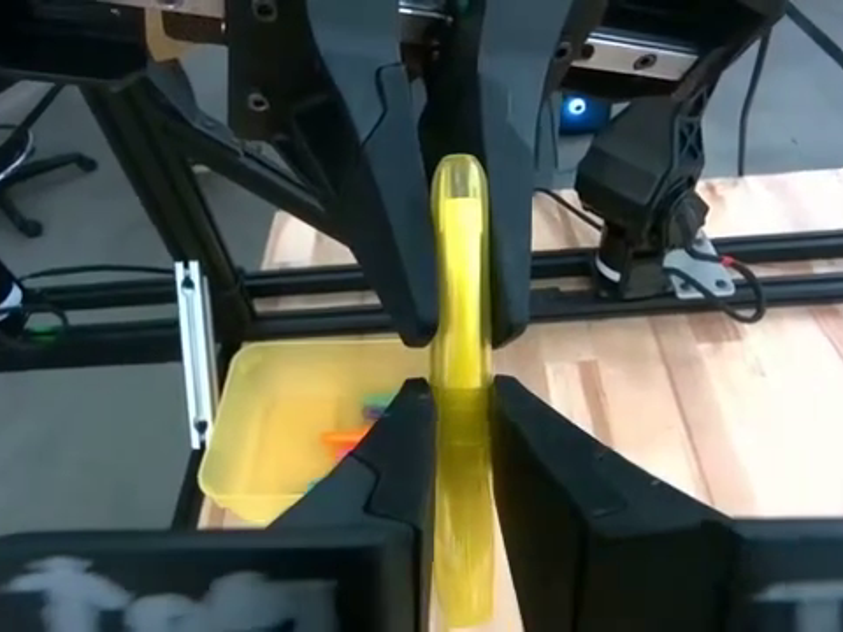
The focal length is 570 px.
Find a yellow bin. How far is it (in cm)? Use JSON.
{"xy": [288, 439], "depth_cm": 46.1}
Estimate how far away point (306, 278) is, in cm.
55.7
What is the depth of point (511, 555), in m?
0.09
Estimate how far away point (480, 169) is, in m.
0.10
